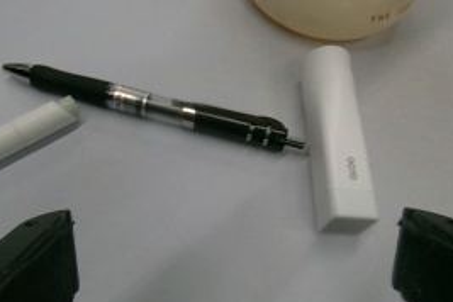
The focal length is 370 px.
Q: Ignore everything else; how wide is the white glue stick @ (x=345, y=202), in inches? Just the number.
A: 0.9
